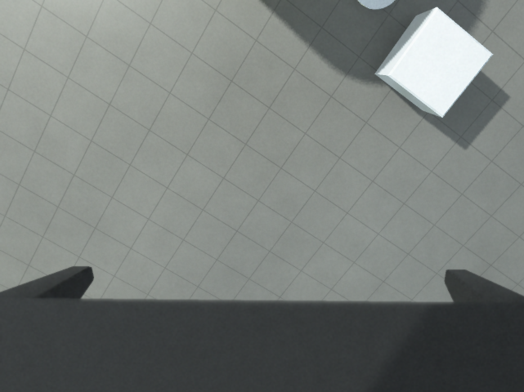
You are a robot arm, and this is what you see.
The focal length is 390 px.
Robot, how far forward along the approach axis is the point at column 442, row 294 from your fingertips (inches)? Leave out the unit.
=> 4.1
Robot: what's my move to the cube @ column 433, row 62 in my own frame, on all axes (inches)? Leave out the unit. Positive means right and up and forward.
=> 2.5, 2.3, 2.9
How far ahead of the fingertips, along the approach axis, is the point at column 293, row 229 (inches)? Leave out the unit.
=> 4.1
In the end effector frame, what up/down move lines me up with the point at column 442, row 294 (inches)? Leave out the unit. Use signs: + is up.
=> -2.9
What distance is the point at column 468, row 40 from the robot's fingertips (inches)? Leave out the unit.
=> 5.0
